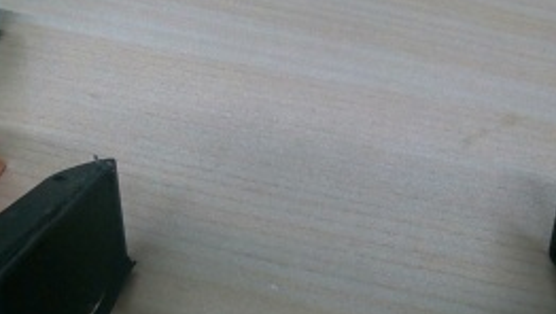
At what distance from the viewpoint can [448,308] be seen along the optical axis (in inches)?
3.65

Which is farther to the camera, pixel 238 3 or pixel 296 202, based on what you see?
pixel 238 3

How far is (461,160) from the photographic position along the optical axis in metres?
0.108

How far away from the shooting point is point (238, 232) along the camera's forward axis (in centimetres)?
10.1

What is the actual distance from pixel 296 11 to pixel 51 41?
68 millimetres

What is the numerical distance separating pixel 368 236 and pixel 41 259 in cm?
6.4

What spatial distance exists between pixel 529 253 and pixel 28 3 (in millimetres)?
147

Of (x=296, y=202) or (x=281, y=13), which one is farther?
(x=281, y=13)

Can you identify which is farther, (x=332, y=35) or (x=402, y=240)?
(x=332, y=35)

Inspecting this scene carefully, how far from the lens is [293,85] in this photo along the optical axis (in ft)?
0.388

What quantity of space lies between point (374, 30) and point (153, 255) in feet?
0.268

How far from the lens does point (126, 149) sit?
0.111 m

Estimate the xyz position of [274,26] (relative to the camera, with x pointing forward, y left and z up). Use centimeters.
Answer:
(12.7, 0.1, 3.6)

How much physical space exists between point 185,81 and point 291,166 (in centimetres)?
3.7

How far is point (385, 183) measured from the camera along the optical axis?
105mm

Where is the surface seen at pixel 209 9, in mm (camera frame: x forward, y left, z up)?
(131, 20, 42)

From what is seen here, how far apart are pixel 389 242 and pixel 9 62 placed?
108 millimetres

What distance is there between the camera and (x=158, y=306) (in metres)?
0.095

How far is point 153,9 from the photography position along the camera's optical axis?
132 millimetres

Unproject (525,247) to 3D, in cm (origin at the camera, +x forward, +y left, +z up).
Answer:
(9.8, -5.4, -2.0)

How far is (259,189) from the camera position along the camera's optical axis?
0.106m
